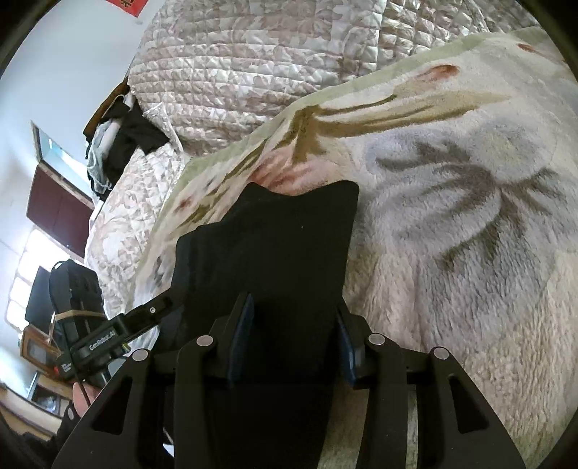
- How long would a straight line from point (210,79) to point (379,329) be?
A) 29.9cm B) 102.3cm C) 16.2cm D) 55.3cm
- D
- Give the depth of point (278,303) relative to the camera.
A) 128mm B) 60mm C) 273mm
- A
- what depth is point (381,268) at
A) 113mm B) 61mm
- A
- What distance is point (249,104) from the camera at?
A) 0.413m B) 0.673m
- A
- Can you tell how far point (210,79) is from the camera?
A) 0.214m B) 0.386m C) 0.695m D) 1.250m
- B
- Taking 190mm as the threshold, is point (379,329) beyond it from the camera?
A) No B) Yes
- A
